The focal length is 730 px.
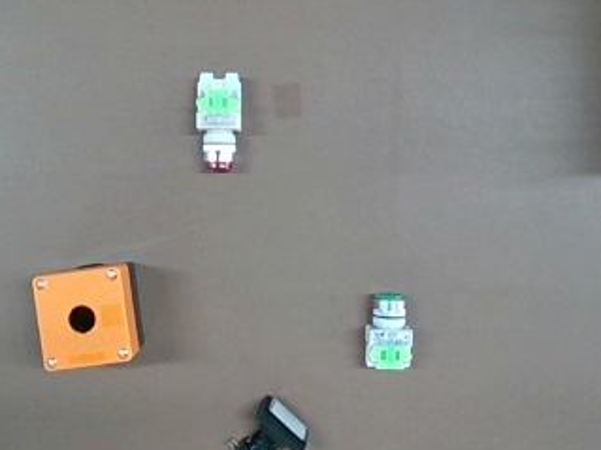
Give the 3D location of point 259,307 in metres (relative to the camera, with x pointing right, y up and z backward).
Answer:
(-0.037, -0.073, -0.643)

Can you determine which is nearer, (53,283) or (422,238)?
(53,283)

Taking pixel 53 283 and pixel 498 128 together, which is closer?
pixel 53 283

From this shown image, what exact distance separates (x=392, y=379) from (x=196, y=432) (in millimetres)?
180

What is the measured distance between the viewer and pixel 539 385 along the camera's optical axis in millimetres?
657

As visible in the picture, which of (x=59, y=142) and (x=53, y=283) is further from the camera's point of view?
(x=59, y=142)

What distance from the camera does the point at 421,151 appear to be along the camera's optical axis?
0.65 metres

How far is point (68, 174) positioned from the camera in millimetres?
633

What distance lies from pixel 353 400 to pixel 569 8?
396 millimetres

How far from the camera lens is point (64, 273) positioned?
0.58 m

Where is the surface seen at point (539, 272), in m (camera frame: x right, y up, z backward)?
(0.212, -0.042, -0.655)

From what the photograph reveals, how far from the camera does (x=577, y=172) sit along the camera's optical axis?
0.66 meters

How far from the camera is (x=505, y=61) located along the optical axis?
25.62 inches

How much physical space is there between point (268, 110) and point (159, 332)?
0.22 metres

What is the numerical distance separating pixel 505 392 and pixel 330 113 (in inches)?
11.51

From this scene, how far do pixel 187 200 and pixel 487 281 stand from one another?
0.27 meters

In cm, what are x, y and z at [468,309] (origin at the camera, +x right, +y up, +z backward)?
(14.8, -7.5, -65.3)

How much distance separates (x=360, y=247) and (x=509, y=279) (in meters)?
0.14

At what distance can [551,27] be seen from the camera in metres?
0.65

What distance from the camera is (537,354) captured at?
656mm

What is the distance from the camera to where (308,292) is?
0.65m
